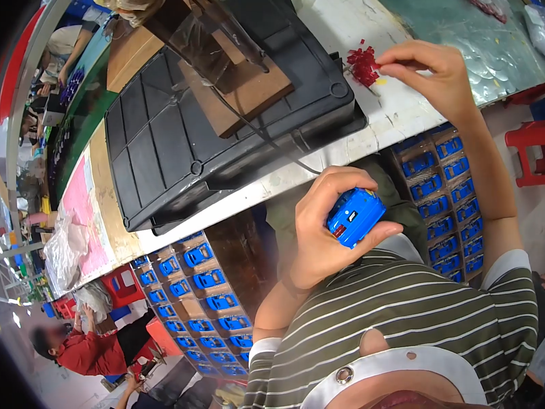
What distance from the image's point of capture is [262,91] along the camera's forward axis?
0.201m

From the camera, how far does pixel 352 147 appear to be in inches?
10.94

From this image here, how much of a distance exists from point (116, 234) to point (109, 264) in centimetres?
15.5

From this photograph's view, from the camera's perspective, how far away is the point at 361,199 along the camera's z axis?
0.496 ft

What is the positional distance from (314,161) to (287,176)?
4.5 cm

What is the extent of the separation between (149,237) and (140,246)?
0.162 feet

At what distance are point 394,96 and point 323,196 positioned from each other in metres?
0.226

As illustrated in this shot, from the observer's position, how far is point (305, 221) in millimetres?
178

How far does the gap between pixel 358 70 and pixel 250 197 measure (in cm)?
26.8

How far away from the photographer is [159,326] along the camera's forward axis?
1007mm

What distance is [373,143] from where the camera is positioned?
269mm

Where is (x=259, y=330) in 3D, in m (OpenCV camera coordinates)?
(-0.028, 0.225, 0.326)

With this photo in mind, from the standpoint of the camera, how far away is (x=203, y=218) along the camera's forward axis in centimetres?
37.3

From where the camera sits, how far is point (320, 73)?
0.197 metres

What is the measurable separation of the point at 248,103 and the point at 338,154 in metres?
0.149

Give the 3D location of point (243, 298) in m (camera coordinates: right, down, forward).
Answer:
(-0.087, 0.269, 0.559)

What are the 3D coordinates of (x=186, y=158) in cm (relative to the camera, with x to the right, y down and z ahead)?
(-11.3, -5.9, 25.5)

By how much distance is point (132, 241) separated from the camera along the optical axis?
451 mm
